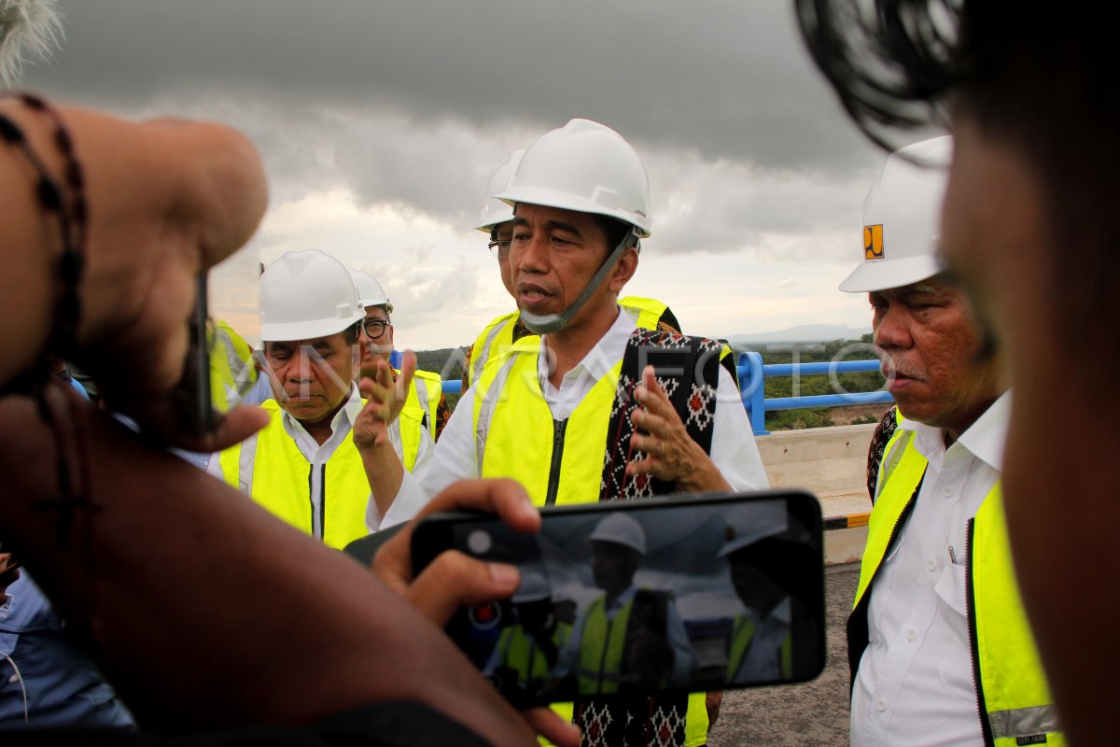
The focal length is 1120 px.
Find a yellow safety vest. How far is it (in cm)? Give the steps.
Position in the image: (509, 323)
Opposite edges: (470, 349), (665, 304)
Size in the image = sqrt((665 - 470)^2 + (349 - 304)^2) = 200 px
Physical size ≈ 32.4 cm
Distance from the camera = focal length * physical size / size in the image = 1120 * 32.4 / 200 = 181.4 cm
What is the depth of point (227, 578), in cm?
60.7
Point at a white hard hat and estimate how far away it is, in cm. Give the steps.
Position in the image: (903, 218)
Opposite edges: (878, 289), (933, 138)
Size in the image = sqrt((933 - 878)^2 + (289 - 138)^2) = 161 px
Physical size ≈ 16.8 cm
Distance from the camera = focal length * physical size / size in the image = 1120 * 16.8 / 161 = 116.9 cm
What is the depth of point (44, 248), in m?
0.53
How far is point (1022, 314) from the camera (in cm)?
55.8
